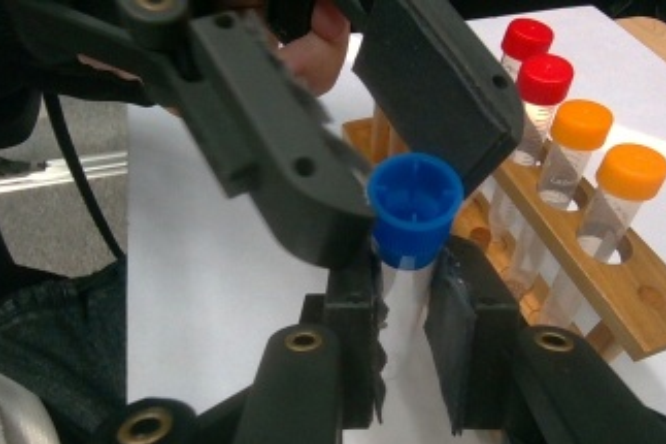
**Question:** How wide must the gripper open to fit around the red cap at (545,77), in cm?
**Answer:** 2.0 centimetres

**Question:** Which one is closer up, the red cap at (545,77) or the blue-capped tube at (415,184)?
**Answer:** the blue-capped tube

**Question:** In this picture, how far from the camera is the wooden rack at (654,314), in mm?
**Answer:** 164 millimetres

